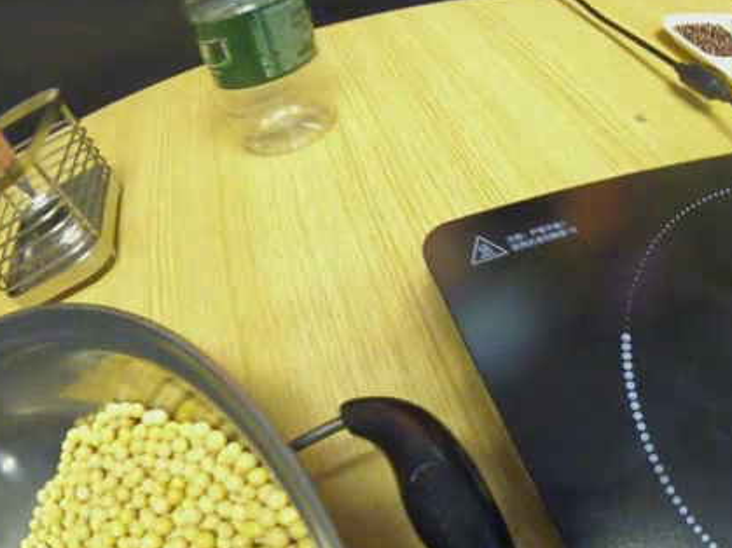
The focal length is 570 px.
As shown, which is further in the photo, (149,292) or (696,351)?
(149,292)

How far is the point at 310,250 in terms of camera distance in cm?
27.5

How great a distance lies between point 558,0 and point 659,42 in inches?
5.33

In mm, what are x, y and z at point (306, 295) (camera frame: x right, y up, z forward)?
(-27, -10, 253)

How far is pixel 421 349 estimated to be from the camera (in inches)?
8.59

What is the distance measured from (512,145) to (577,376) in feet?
0.660

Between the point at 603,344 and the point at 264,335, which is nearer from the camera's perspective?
the point at 603,344

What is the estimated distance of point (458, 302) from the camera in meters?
0.178

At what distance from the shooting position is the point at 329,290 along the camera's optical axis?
252mm

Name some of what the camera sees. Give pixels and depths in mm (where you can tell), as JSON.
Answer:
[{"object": "water bottle", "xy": [254, 20]}, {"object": "wire holder", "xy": [28, 203]}, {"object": "wooden table", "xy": [290, 262], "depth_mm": 272}, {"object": "black cable", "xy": [640, 46]}]

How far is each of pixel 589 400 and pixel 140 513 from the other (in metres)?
0.172

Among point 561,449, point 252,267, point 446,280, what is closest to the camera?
point 561,449

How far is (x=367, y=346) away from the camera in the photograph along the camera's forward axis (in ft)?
0.741

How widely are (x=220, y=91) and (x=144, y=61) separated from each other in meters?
0.272

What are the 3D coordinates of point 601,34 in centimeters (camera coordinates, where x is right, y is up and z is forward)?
(16.7, 23.2, 39.0)

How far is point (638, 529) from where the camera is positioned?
0.114m

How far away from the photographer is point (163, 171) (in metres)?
0.360

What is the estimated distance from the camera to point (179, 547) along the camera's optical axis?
0.175 meters
